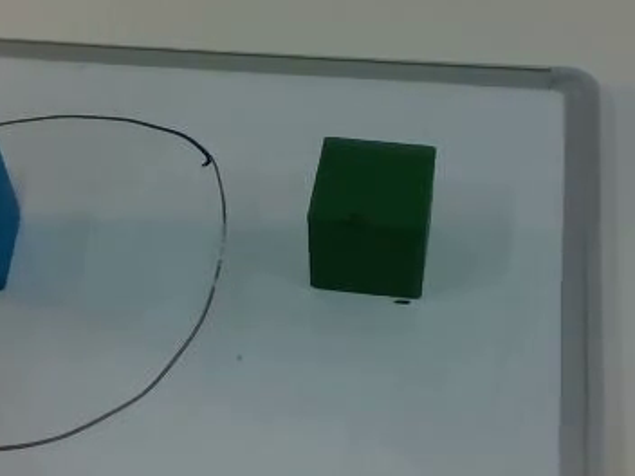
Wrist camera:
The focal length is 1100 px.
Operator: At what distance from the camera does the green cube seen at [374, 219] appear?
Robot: roughly 45.2 cm
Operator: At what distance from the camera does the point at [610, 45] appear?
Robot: roughly 60.8 cm
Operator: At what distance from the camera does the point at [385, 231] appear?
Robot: roughly 45.3 cm
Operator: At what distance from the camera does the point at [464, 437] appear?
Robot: roughly 43.5 cm
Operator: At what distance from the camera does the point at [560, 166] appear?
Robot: roughly 54.1 cm
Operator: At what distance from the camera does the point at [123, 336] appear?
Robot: roughly 47.9 cm
